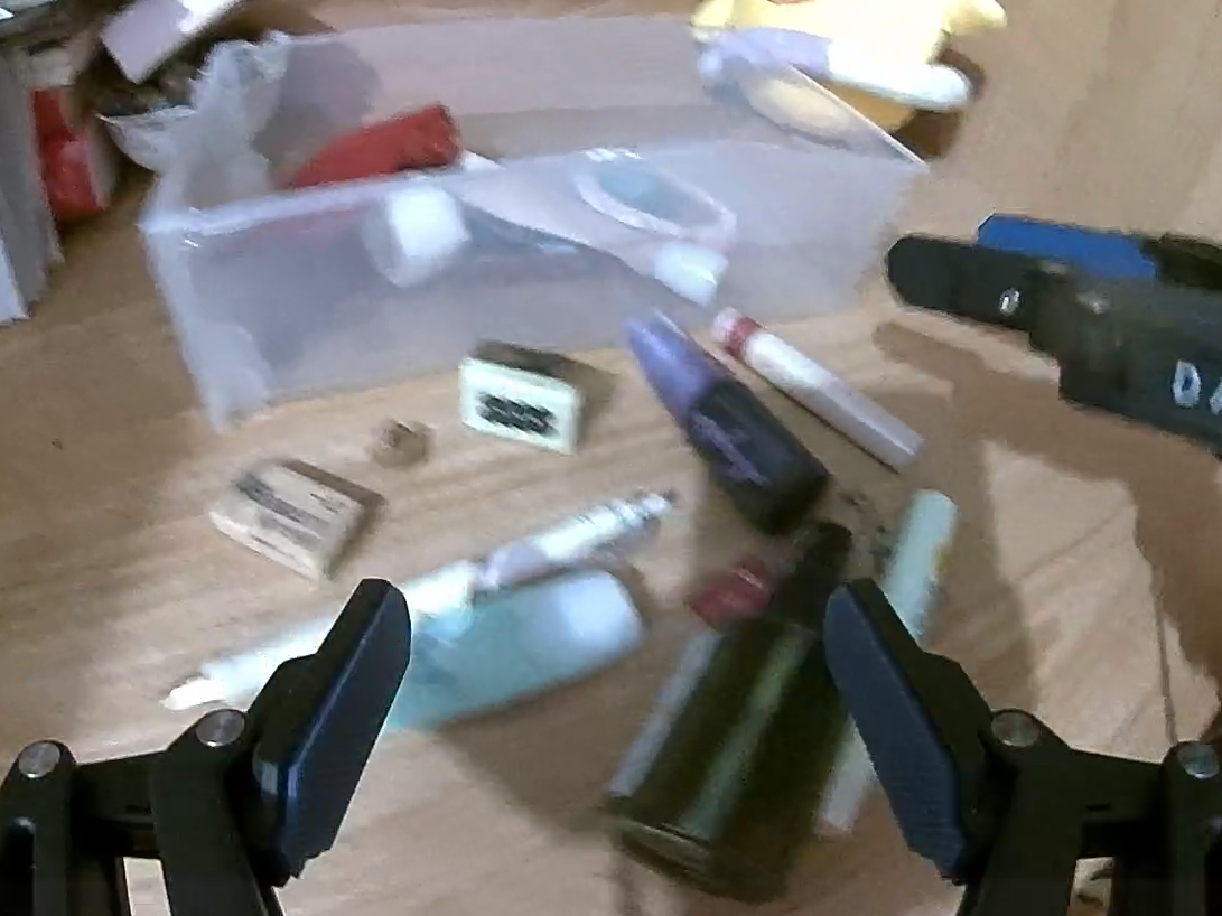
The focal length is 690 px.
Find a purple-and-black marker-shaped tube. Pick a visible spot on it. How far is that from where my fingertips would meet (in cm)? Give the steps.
Where the fingertips would meet: pixel (617, 588), depth ≈ 13.1 cm
Purple-and-black marker-shaped tube: pixel (725, 431), depth ≈ 19.5 cm
Forward = object depth − fingertip depth = 19.5 − 13.1 = 6.4 cm
Right of the fingertips ≈ 3.1 cm
Down from the fingertips ≈ -2.9 cm
Straight-line distance = √(forward² + right² + down²) = √(6.4² + 3.1² + (-2.9)²) = 7.7 cm
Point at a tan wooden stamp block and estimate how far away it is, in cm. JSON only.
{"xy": [295, 511], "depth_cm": 17.0}
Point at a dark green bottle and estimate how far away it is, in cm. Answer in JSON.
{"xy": [731, 750], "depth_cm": 11.6}
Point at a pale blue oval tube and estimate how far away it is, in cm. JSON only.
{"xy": [525, 656], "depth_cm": 15.1}
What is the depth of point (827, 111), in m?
0.27
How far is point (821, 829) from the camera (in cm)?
13.6
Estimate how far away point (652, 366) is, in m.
0.23
